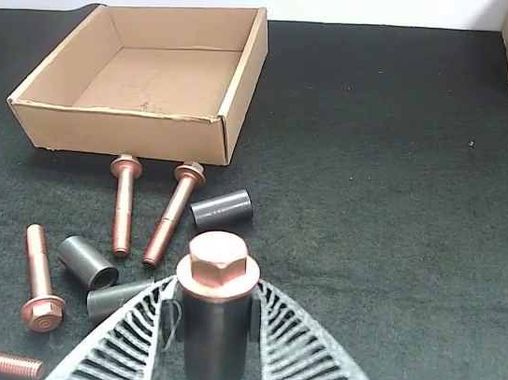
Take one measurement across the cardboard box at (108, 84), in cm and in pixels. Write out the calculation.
Physical span ≈ 18.0 cm
Endpoints: (20, 84), (255, 86)
Span in the image = √((255 − 20)² + (86 − 84)²) = 235 px
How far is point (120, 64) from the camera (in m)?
0.406
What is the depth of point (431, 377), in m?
0.195
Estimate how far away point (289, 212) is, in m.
0.272
